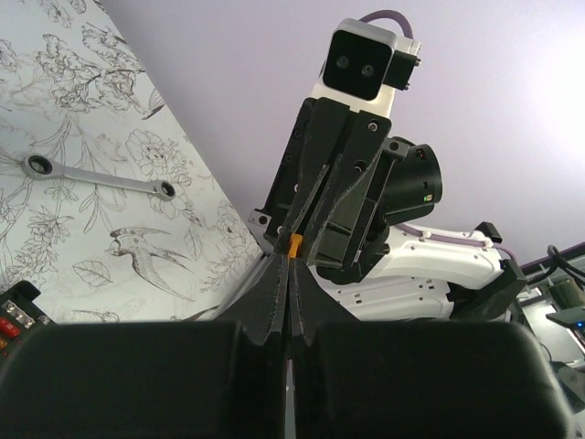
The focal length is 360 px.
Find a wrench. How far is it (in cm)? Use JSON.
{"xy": [37, 166], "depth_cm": 42.1}
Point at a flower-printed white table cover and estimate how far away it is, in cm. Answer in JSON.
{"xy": [111, 255], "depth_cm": 45.7}
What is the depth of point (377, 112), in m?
0.25
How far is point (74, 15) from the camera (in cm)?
60.9
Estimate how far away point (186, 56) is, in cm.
72.1
